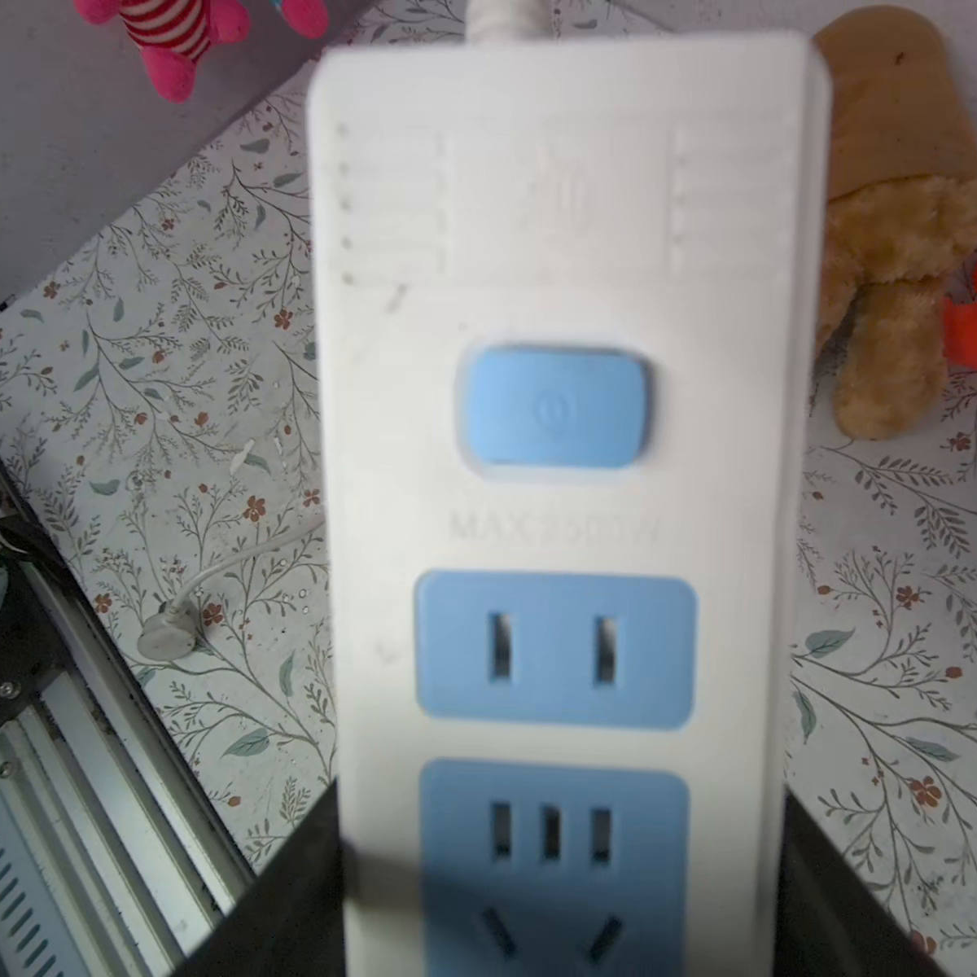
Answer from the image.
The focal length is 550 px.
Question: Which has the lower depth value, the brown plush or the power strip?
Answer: The power strip

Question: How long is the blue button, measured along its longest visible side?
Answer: 19 millimetres

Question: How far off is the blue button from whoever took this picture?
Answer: 57 millimetres

